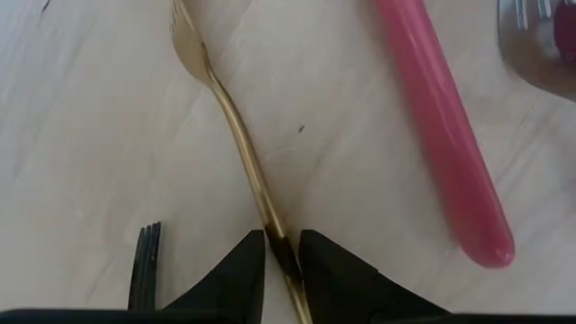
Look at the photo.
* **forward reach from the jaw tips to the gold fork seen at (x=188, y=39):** 2.0 cm.
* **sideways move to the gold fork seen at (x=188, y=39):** Left 3.1 cm.
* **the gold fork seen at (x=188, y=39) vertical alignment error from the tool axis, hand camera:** Up 6.3 cm.
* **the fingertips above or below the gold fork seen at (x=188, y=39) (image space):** Below.
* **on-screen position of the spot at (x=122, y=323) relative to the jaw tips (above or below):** Below.
